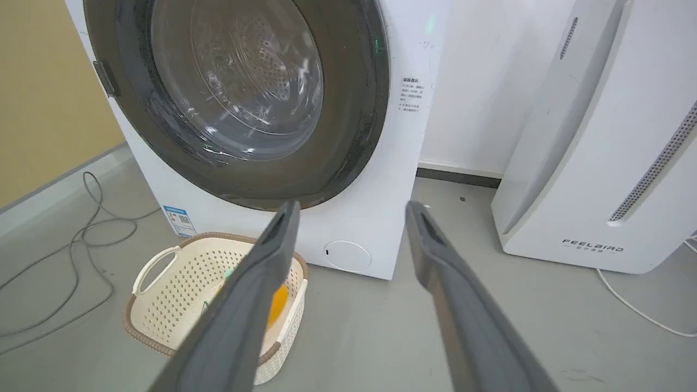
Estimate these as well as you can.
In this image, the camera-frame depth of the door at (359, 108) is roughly 36.1 centimeters.
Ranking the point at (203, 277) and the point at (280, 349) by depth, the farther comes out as the point at (203, 277).
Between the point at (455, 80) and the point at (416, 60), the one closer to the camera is the point at (416, 60).
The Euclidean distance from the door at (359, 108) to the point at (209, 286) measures 54.6 centimeters.
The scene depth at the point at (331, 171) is 44.0 centimeters.
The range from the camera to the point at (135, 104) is 46.3 centimeters.
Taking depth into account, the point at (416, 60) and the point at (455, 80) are 56.2 centimeters apart.
